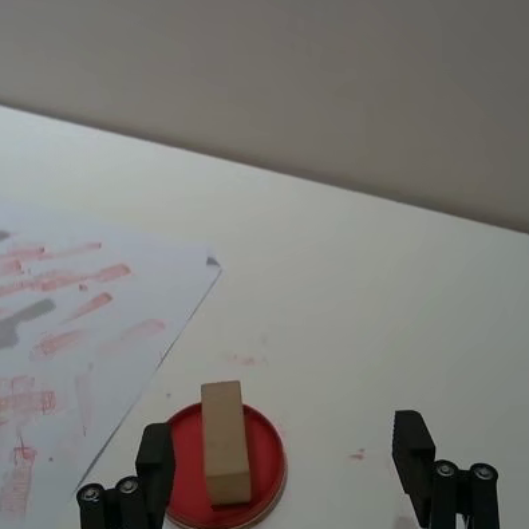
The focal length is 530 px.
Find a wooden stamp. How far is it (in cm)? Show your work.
Location: (224, 438)
Endpoints: (218, 382), (230, 504)
Size in the image = sqrt((230 - 218)^2 + (504 - 382)^2) = 123 px
Real size ≈ 5.4 cm
Distance = focal length * real size / size in the image = 530 * 5.4 / 123 = 23.3 cm
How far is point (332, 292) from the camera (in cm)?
34.1
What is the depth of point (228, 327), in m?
0.321
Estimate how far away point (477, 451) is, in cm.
26.3
